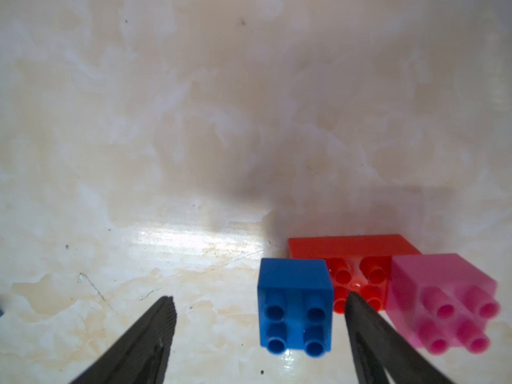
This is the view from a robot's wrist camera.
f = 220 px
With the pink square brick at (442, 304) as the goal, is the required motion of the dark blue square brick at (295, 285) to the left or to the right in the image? Right
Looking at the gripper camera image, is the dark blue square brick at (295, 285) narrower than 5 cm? Yes
